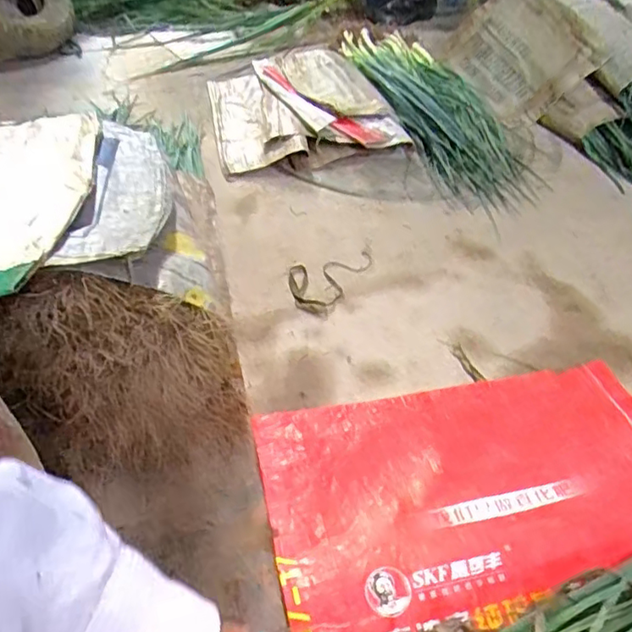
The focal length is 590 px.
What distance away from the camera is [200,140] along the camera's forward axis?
136.7 cm

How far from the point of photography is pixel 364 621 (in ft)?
1.99

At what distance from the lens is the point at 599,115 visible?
137.2 centimetres

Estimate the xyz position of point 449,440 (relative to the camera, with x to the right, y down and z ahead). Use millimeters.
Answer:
(179, 166, 796)

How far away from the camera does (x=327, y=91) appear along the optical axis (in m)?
1.37

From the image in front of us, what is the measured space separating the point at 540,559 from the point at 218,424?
40.1 centimetres

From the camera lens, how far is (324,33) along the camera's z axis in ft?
5.40

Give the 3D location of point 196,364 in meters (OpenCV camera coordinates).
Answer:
(-0.124, 0.051, 0.617)

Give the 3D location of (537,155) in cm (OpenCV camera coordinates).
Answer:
(51.9, -37.6, 139.2)

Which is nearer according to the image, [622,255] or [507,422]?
[507,422]

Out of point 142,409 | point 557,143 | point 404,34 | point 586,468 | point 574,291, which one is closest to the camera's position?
point 142,409

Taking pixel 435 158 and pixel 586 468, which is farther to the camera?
pixel 435 158

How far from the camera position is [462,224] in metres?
1.15

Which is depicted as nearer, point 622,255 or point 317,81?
point 622,255

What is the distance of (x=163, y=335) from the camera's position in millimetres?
596

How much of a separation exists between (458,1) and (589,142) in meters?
0.82

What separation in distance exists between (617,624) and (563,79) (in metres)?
1.25

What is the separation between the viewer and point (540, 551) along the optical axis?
2.182ft

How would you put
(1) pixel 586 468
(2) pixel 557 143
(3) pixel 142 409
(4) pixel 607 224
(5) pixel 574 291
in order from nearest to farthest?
(3) pixel 142 409
(1) pixel 586 468
(5) pixel 574 291
(4) pixel 607 224
(2) pixel 557 143

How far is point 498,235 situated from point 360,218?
0.27 metres

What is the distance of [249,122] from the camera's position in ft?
4.83

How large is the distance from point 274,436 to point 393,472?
158 mm

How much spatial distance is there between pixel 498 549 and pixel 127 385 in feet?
1.44
